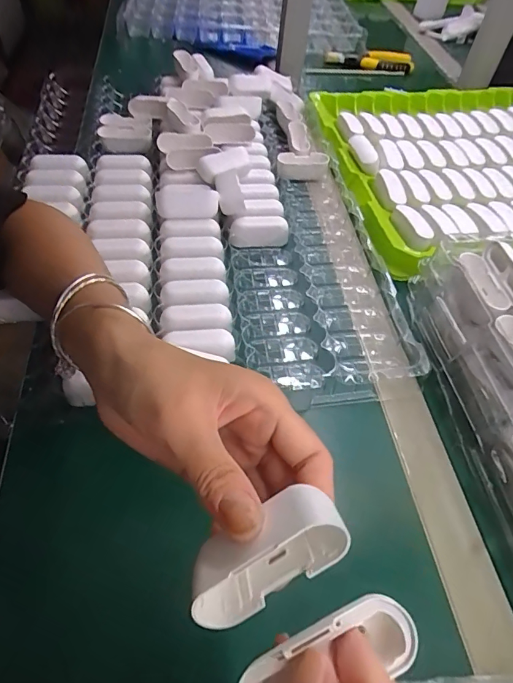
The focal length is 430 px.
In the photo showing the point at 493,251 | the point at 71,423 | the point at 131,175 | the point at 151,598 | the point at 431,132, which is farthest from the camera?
the point at 431,132

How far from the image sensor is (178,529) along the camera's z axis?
304 mm

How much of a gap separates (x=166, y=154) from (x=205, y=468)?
0.442m

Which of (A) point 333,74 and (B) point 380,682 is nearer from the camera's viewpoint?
(B) point 380,682

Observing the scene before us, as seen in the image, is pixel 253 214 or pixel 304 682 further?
pixel 253 214

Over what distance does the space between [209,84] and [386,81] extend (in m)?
0.370

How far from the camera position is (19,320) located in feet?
1.263

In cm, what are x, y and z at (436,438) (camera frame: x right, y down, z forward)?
(14.9, 8.1, 36.0)

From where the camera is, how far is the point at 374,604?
0.501ft

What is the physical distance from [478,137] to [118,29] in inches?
26.42

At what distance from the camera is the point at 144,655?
270 mm

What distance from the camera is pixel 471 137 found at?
60.7cm

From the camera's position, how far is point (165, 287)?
0.398m

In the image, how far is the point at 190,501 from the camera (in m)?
0.310

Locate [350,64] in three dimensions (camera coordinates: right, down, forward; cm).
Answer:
(18.1, -53.6, 83.9)

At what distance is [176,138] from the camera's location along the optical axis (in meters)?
0.521

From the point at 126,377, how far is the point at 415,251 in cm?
37.2

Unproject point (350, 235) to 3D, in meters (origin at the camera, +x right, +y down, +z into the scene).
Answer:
(0.109, -0.123, 0.503)

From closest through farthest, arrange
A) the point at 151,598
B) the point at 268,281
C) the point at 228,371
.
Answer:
the point at 228,371 < the point at 151,598 < the point at 268,281

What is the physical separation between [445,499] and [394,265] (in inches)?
9.78

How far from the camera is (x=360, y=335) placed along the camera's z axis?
1.360ft

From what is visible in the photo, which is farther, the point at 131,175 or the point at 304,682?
the point at 131,175

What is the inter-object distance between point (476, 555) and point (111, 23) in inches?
39.66
